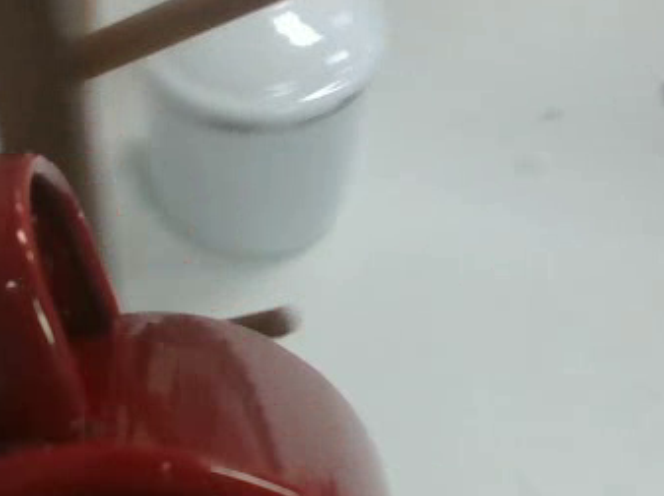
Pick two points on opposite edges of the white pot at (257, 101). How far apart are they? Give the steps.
True span ~ 9.3 cm
Edge pixels: (150, 112), (359, 112)
Span in the image = 359 - 150 = 209 px
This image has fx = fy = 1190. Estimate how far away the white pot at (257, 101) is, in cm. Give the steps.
Depth = focal length * true span / span in the image = 1190 * 9.3 / 209 = 53.0 cm
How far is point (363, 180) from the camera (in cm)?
62.7
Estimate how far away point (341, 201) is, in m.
0.609
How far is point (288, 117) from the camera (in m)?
0.503
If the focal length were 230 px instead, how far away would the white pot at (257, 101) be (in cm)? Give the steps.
Depth = focal length * true span / span in the image = 230 * 9.3 / 209 = 10.2 cm
